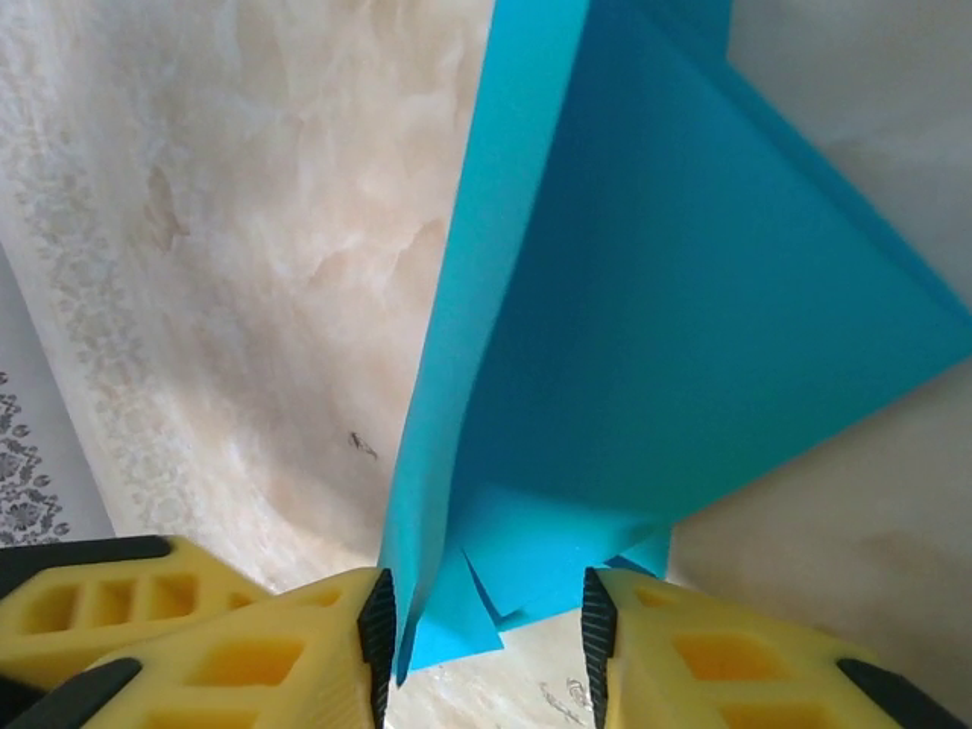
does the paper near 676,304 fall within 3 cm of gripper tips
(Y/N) N
